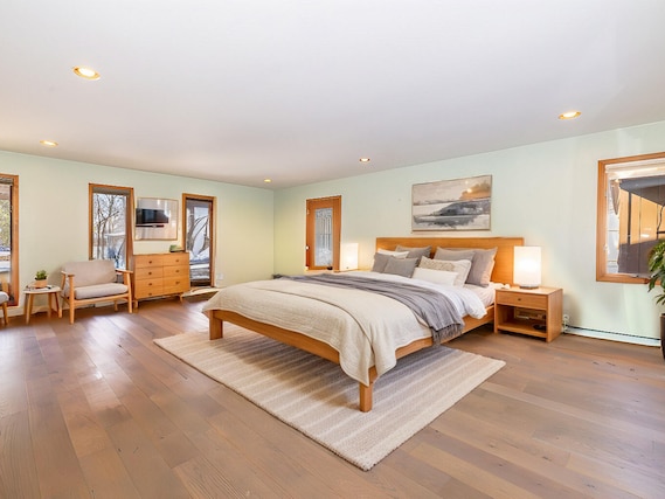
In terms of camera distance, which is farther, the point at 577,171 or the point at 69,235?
the point at 69,235

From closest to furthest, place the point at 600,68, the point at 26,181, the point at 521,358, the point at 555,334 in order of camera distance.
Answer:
the point at 600,68 < the point at 521,358 < the point at 555,334 < the point at 26,181

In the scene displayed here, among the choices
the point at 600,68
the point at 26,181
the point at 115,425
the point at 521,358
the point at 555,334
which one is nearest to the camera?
the point at 115,425

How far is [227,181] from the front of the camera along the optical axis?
6.60 m

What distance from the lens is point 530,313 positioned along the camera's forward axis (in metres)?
4.26

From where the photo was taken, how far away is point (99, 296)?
456cm

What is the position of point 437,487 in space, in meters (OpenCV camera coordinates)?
(0.48, 1.10, 1.55)

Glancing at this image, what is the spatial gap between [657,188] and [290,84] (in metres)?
3.95

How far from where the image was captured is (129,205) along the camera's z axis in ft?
18.3

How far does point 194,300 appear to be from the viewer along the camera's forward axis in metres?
5.91

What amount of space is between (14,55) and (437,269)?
423 cm

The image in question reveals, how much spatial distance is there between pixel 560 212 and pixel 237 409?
161 inches

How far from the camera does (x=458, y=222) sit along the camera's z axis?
4.87 meters

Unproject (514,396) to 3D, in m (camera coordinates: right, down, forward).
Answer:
(1.31, 1.06, 2.45)

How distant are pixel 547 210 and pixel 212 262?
574 centimetres

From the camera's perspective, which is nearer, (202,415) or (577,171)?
(202,415)

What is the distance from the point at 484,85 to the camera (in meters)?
2.60

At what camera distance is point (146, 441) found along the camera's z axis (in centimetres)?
183

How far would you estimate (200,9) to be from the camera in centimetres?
171

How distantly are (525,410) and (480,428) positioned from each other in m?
0.44

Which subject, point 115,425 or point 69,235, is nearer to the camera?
point 115,425

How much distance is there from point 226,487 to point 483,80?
9.90ft

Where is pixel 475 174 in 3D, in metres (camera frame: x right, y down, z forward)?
(1.96, -1.03, 4.69)
